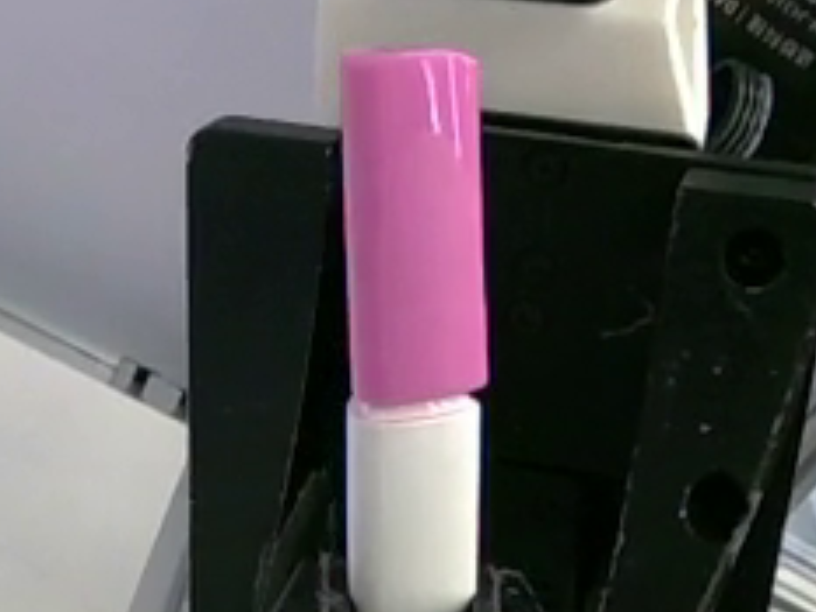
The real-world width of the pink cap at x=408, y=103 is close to 12 mm.
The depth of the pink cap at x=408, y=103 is 114 mm.
